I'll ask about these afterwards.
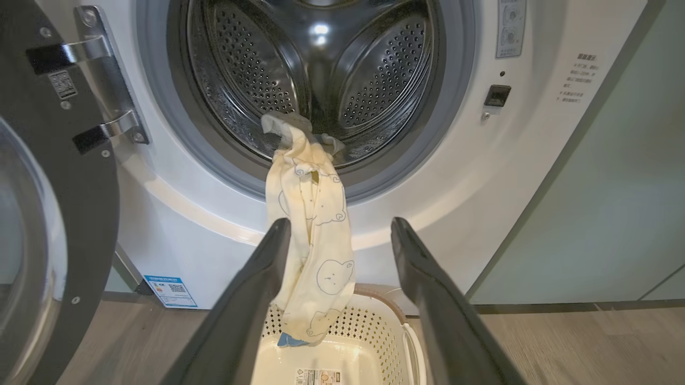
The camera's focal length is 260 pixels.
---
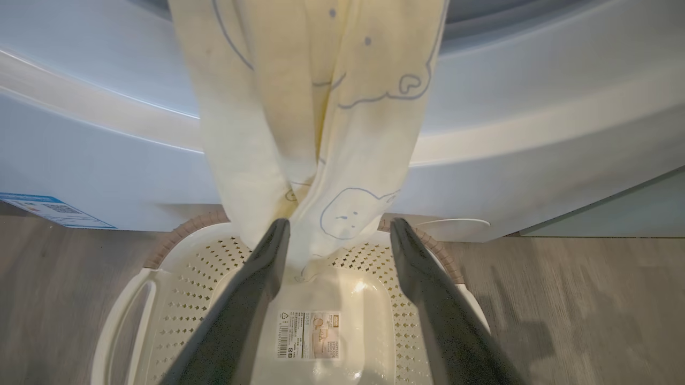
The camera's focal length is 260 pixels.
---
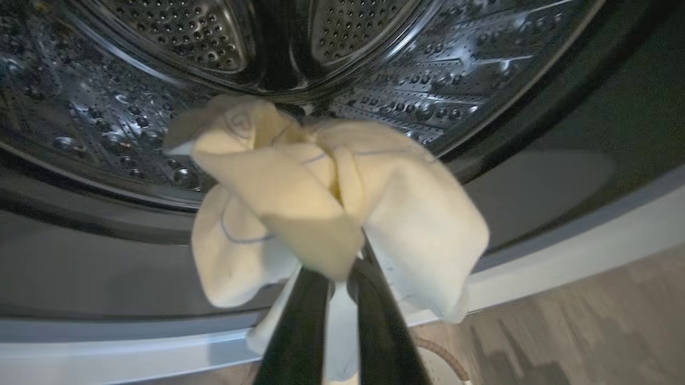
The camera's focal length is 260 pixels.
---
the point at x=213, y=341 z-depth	8.8 inches
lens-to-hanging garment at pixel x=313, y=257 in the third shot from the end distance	14.8 inches
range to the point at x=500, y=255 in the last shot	5.8 inches
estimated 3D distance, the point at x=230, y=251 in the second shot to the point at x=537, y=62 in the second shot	12.2 inches
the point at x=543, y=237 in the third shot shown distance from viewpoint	5.1 inches
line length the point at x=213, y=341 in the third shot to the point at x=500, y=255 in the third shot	9.4 inches
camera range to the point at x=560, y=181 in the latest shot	4.9 inches
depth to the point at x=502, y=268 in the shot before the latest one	17.9 inches
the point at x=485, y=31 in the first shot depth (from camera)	9.2 inches
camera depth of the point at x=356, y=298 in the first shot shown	18.3 inches
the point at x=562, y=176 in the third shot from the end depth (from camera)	12.5 inches
